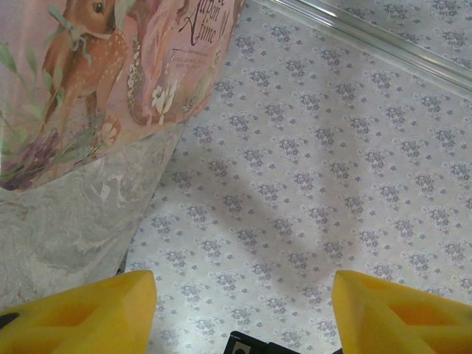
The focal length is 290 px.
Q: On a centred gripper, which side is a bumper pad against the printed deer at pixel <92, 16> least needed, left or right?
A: right
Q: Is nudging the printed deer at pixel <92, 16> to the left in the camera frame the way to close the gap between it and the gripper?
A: no
